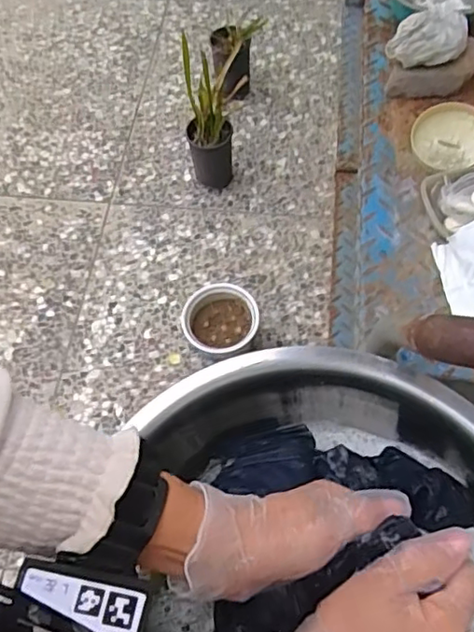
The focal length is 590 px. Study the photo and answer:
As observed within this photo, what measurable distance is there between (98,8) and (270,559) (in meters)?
2.15

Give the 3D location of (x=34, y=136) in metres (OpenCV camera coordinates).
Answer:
(-0.604, -0.536, 1.751)

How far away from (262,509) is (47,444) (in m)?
0.13

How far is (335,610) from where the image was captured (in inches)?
13.31

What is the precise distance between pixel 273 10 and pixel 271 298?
1.17 m

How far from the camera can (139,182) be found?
1.66 m

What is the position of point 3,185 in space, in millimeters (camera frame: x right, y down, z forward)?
(-653, -369, 1658)

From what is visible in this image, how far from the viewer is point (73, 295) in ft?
4.93

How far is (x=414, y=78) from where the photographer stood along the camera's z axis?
0.78 meters

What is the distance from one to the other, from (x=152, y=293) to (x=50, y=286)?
10.29 inches

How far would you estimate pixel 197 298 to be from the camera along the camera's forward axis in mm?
1379

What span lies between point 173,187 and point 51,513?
4.632ft

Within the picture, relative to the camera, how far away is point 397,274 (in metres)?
0.69

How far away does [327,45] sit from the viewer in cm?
188.9

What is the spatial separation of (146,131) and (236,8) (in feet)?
2.21

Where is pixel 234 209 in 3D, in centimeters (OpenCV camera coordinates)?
(-0.6, -29.3, 160.3)

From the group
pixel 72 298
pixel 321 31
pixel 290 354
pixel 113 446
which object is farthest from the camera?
pixel 321 31

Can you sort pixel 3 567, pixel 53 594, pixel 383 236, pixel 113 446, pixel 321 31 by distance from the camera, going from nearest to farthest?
pixel 53 594 → pixel 113 446 → pixel 383 236 → pixel 3 567 → pixel 321 31

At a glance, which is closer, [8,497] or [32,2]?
[8,497]

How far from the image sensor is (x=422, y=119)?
773 mm

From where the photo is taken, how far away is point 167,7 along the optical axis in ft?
6.60

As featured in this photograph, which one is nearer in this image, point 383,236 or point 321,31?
point 383,236

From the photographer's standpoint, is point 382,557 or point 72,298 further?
point 72,298
